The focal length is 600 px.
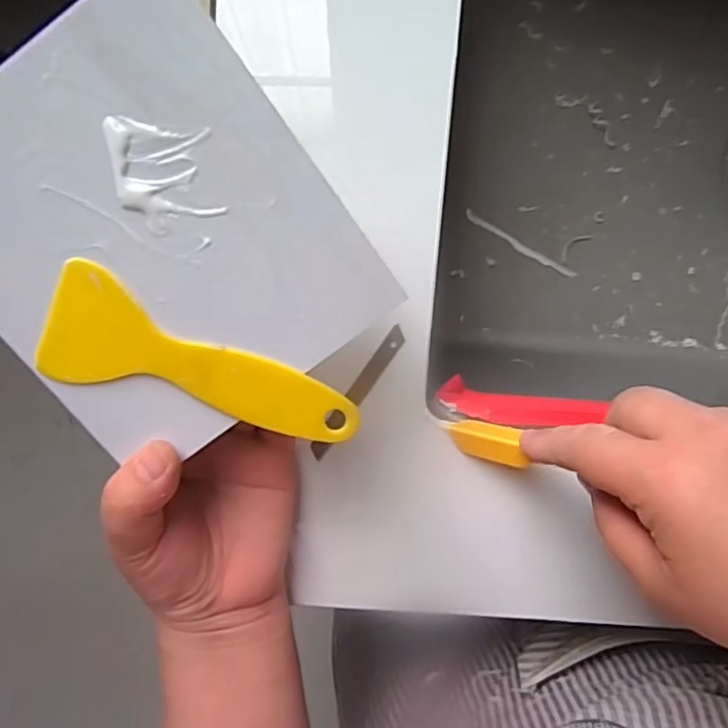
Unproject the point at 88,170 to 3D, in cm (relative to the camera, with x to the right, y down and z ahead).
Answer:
(-10.2, -7.1, 22.1)

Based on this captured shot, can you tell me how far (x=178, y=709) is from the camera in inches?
11.29

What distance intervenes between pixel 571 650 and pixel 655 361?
26.8 centimetres

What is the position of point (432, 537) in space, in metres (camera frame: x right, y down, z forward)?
(0.037, 0.095, 0.328)

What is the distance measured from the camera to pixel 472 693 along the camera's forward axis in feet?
1.27

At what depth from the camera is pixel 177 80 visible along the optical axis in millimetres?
212

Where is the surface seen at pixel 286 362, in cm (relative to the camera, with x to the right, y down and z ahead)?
(-3.1, -0.1, 24.2)

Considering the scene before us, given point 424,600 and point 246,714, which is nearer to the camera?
point 246,714

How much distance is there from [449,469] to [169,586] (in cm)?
14.8

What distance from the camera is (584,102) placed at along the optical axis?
1.598 feet

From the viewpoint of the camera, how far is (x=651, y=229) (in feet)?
1.66

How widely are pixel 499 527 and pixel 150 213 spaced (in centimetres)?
23.2

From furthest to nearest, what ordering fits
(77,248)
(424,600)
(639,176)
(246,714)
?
1. (639,176)
2. (424,600)
3. (246,714)
4. (77,248)

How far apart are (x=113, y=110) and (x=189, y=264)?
0.06 meters

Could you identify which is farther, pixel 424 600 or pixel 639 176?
pixel 639 176

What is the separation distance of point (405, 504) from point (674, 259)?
343 mm

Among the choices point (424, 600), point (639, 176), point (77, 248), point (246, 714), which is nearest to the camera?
point (77, 248)

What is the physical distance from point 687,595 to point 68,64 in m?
0.29

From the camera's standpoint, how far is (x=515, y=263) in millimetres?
508

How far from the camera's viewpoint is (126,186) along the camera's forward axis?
0.22 meters

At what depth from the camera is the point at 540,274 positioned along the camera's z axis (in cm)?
51.0

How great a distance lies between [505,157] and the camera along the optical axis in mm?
496

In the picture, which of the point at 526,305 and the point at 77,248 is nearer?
the point at 77,248
